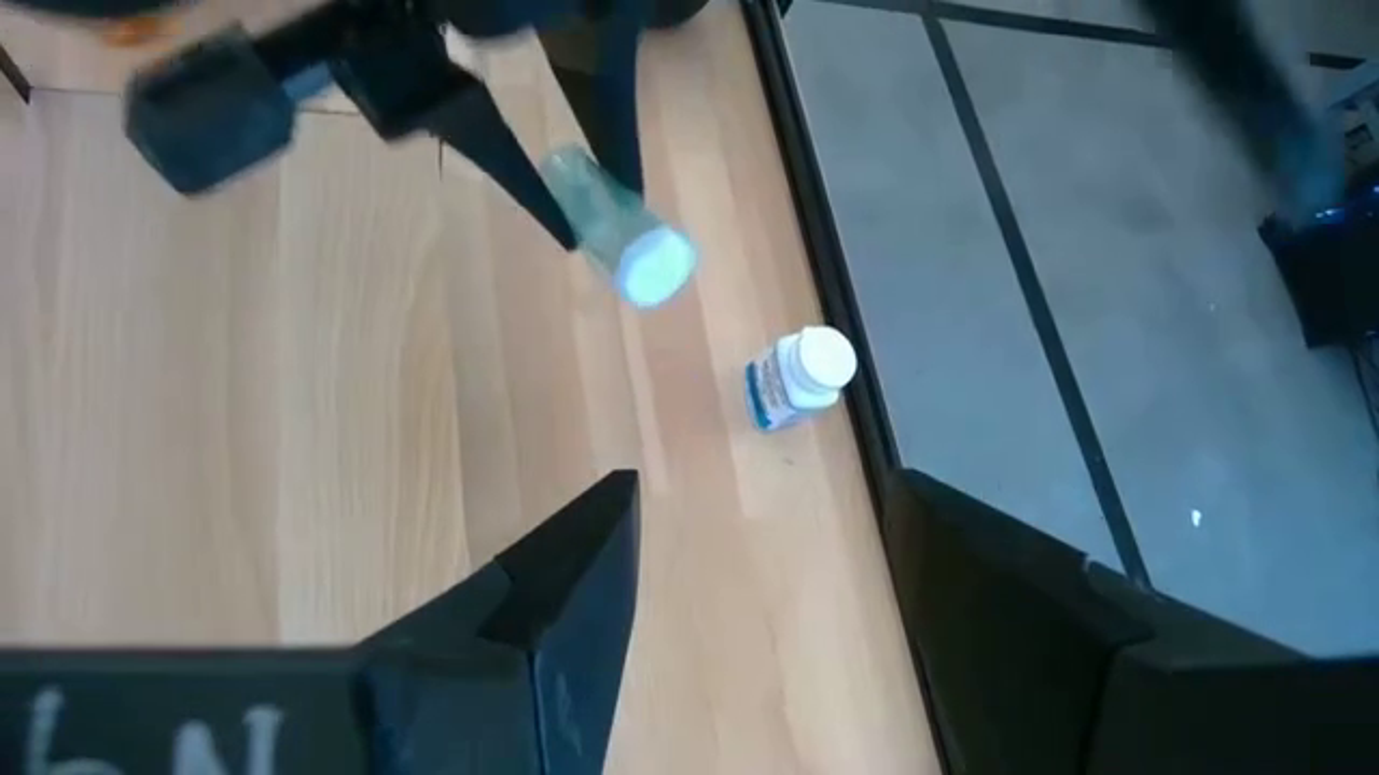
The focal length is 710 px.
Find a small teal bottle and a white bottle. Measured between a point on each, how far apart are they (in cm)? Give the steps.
Small teal bottle: at (643, 255), depth ≈ 21.6 cm
White bottle: at (802, 373), depth ≈ 42.4 cm
Offset in the image plane ≈ 8.9 cm
Depth offset = 42.4 - 21.6 = 20.8 cm
Total distance = sqrt(offset in the image plane^2 + depth offset^2) = sqrt(8.9^2 + 20.8^2) = 22.6 cm
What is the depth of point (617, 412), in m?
0.460
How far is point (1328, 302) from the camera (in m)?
2.184
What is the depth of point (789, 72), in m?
0.585
